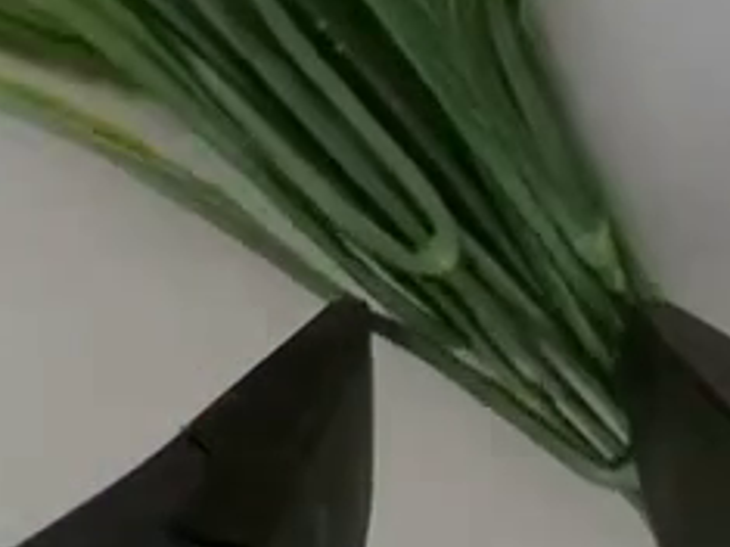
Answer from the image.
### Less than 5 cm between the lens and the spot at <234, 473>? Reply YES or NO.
NO.

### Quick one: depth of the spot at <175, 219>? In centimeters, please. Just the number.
11.8

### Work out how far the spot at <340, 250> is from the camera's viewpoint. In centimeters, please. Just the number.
11.4

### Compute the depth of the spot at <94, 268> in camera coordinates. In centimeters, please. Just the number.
12.3

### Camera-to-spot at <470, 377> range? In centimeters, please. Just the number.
12.1

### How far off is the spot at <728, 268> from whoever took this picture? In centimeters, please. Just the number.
11.3

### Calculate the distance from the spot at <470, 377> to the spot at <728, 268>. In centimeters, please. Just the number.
3.2

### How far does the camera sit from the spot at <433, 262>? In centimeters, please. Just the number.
11.2

